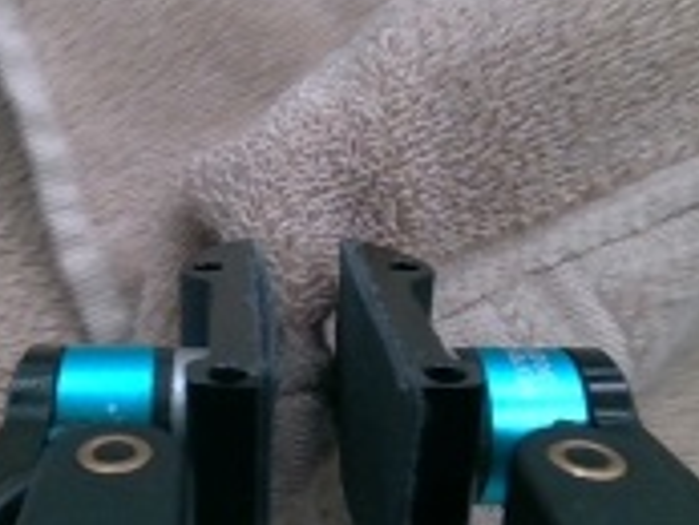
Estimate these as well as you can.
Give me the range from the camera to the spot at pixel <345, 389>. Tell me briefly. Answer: Depth: 10.5 cm.
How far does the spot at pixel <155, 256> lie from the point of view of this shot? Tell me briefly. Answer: Roughly 12.8 cm.
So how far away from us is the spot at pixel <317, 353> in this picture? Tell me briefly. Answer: I'd say 11.7 cm.
